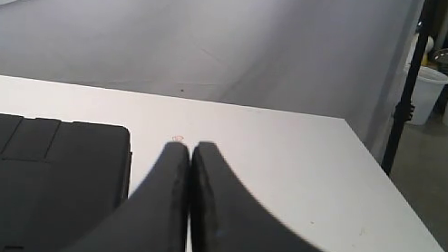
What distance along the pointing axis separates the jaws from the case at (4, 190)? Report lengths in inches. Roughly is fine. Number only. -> 8
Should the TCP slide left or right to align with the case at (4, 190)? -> left
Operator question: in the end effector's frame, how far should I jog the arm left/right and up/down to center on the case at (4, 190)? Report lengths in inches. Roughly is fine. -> left by 6, down by 6
